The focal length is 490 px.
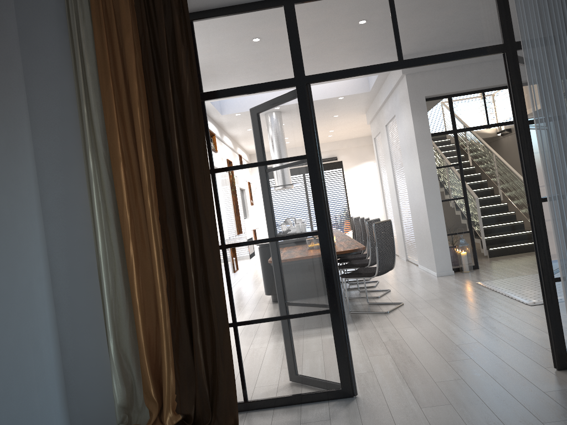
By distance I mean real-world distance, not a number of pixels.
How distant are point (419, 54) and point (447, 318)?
2.76 meters

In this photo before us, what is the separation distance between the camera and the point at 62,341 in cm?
311

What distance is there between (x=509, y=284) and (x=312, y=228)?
376 centimetres

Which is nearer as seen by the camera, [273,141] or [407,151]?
[273,141]

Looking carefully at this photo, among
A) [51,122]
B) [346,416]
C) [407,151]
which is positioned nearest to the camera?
[346,416]

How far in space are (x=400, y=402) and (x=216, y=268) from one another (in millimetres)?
1410

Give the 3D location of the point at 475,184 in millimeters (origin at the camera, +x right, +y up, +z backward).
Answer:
(4104, 334, -10469)

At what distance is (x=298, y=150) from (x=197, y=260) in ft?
3.24

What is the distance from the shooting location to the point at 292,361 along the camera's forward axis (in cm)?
325

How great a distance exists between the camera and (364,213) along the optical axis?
15703 mm

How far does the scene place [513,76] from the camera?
3211 millimetres

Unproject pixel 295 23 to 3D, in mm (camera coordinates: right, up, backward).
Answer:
(84, 1182, -3293)

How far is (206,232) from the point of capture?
2.91m

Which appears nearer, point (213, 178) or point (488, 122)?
point (213, 178)

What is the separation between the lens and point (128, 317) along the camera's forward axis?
3.02 m

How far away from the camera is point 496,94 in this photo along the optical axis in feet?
24.7

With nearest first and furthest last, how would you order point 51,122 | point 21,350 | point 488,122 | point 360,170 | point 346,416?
point 21,350, point 346,416, point 51,122, point 488,122, point 360,170

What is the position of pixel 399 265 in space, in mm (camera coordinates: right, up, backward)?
(2150, -1229, -9099)

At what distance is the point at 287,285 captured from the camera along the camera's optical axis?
3.27 m

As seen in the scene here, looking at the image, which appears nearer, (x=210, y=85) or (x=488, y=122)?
(x=210, y=85)

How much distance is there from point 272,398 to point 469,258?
4.95 meters

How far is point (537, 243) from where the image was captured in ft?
10.4

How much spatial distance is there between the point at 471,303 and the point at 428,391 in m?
2.46
